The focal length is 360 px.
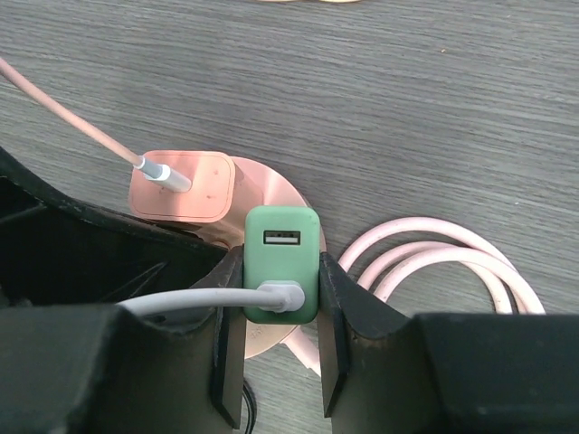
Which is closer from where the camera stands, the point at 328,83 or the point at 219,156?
the point at 219,156

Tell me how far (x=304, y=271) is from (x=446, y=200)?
0.107 metres

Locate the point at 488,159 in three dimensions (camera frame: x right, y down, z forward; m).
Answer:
(0.103, -0.030, 0.184)

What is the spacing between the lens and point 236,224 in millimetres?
138

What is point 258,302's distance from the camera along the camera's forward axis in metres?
0.097

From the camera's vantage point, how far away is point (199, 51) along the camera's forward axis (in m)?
0.212

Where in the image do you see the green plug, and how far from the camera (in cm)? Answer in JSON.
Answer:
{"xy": [281, 245], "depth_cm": 11.9}

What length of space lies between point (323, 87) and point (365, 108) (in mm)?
27

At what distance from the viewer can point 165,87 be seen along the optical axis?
0.215 metres

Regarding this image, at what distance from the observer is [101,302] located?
109 millimetres

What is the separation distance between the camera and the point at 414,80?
19.2cm

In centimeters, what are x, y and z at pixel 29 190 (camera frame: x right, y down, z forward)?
(-6.0, -0.6, 8.1)

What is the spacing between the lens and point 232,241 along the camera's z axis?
0.155m

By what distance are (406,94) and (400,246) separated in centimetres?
8.3

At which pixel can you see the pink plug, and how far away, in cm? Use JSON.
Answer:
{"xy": [210, 192], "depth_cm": 12.9}

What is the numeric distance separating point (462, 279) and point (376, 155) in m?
0.079

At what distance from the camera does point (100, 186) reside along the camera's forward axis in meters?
0.219

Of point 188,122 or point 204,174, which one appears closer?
point 204,174

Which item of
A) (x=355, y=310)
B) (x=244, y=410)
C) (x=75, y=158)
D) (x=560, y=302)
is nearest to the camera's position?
(x=355, y=310)
